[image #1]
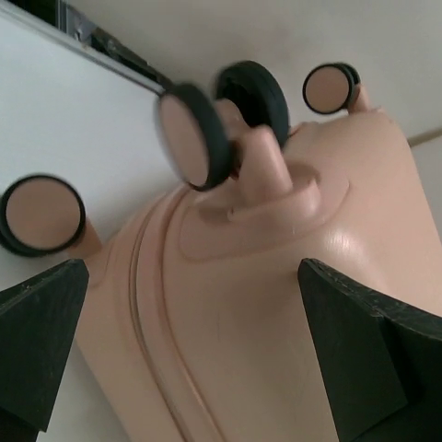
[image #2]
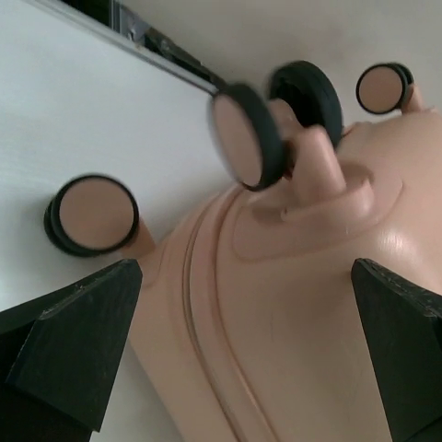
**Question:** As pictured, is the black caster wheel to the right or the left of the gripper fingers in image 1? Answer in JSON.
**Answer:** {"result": "left"}

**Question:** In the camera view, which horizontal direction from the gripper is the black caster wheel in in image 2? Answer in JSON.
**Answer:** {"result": "left"}

